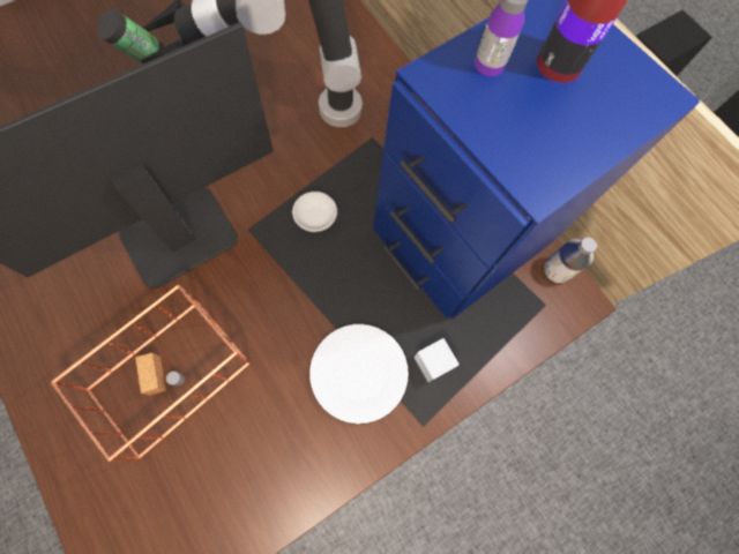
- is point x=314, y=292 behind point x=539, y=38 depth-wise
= Yes
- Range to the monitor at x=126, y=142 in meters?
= 0.740
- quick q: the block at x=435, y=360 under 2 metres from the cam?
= Yes
